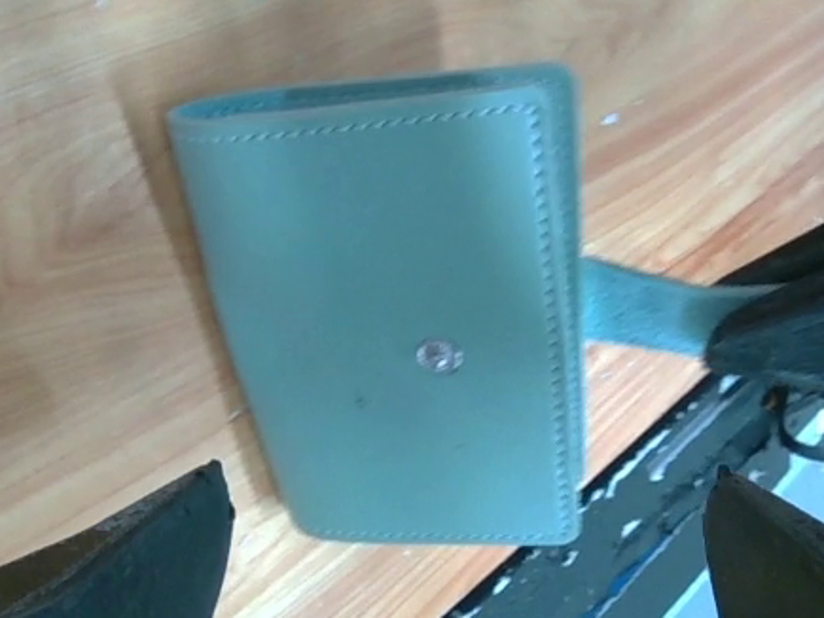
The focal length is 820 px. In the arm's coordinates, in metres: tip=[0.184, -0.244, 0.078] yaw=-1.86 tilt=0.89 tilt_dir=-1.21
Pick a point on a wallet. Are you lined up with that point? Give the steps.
Wallet: pixel (412, 298)
Going straight down, the gripper lands at: (317, 405)
Error right in the image ≈ 0.011 m
Error up in the image ≈ 0.027 m
Image right, in the arm's axes = (cos(yaw), sin(yaw)) = (cos(-1.86), sin(-1.86)) = (-0.285, -0.958)
Image up, in the arm's axes = (-sin(yaw), cos(yaw)) = (0.958, -0.285)
Move = error right × image right + error up × image up = 0.011 × (-0.285, -0.958) + 0.027 × (0.958, -0.285) = (0.023, -0.018) m
Target = tip + move = (0.184, -0.244) + (0.023, -0.018) = (0.207, -0.262) m
Length of the move = √(0.023² + (-0.018)²) = 0.029 m
Lined up (within 0.02 m)? 0.029 ≥ 0.02, so no
